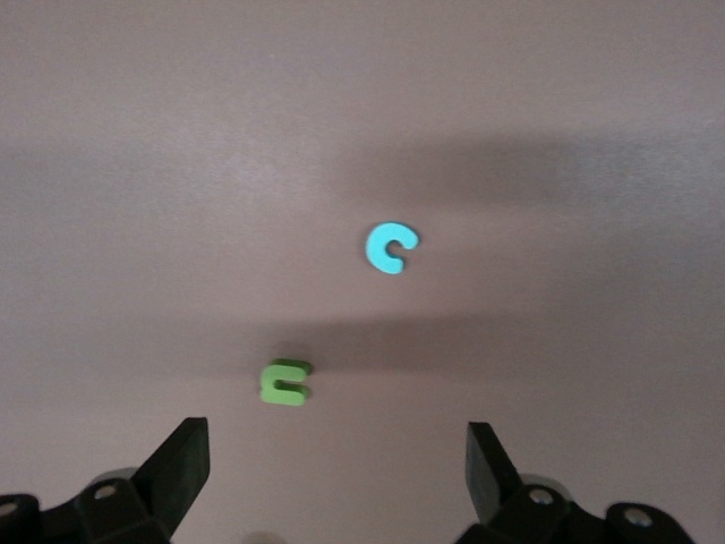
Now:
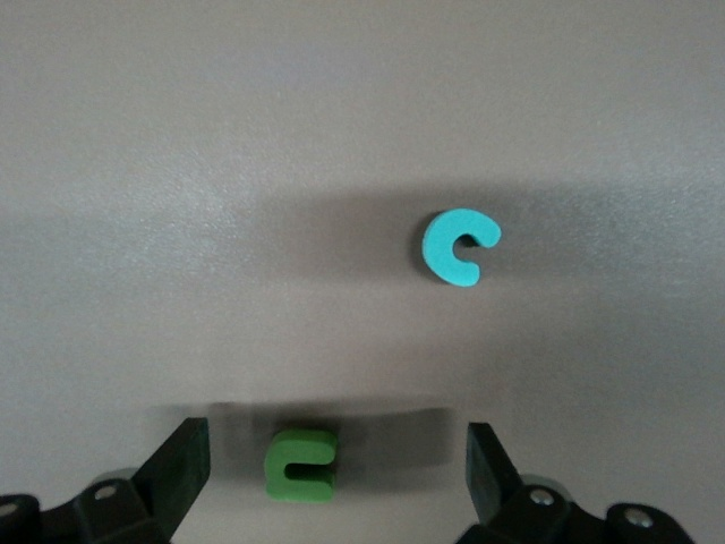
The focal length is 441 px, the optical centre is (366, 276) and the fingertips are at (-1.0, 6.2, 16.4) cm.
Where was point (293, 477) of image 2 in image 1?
[279, 388]
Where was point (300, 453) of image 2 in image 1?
[283, 373]
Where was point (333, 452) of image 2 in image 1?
[306, 374]
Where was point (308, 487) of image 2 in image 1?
[290, 395]
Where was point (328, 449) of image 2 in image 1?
[302, 372]
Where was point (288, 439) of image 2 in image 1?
[274, 364]
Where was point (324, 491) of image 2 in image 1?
[299, 397]
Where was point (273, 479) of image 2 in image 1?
[265, 388]
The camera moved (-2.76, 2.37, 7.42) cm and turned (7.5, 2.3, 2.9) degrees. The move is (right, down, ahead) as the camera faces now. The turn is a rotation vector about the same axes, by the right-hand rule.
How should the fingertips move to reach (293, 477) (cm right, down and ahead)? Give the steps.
In image 1: (279, 388)
Lens distortion: small
Without the rotation = (279, 388) rotated by (-7.5, -2.3, -2.9) degrees = (264, 458)
Parallax in x = 264 - 293 = -29 px
Pixels from centre = 264 - 366 = -102 px
Depth = (focal length × move right - pixels from centre × move ahead) / parallax = (441 × (-2.76) - (-102) × 7.42) / (-29) = (-1217.16 - (-756.84)) / (-29) = -460.32 / (-29) = 15.9 cm
Right of the camera = (x - centre x) × depth / focal length = (293 - 366) × 15.9 / 441 = -2.6 cm
Down from the camera = (y - centre y) × depth / focal length = (477 - 276) × 15.9 / 441 = 7.2 cm
Offset = (right, down, depth) - fingertips = (-2.6, 7.2, 15.9) - (-1.0, 6.2, 16.4) = (-1.6, 1.0, -0.5) cm
Would the fingertips close on that exact spot? maybe
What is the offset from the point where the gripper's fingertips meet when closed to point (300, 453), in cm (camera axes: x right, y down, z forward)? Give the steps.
In image 1: (283, 373)
Lens distortion: small
Without the rotation = (283, 373) rotated by (-7.5, -2.3, -2.9) degrees = (268, 442)
Parallax in x = 268 - 300 = -32 px
Pixels from centre = 268 - 366 = -98 px
Depth = (focal length × move right - pixels from centre × move ahead) / parallax = (441 × (-2.76) - (-98) × 7.42) / (-32) = (-1217.16 - (-727.16)) / (-32) = -490 / (-32) = 15.3 cm
Right of the camera = (x - centre x) × depth / focal length = (300 - 366) × 15.3 / 441 = -2.3 cm
Down from the camera = (y - centre y) × depth / focal length = (453 - 276) × 15.3 / 441 = 6.1 cm
Offset = (right, down, depth) - fingertips = (-2.3, 6.1, 15.3) - (-1.0, 6.2, 16.4) = (-1.3, -0.1, -1.1) cm
Would the fingertips close on that exact spot? yes
